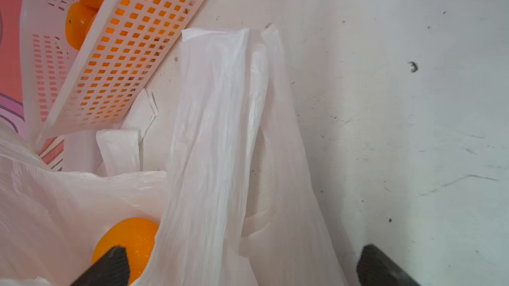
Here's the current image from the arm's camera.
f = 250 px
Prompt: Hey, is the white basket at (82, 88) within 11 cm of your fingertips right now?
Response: no

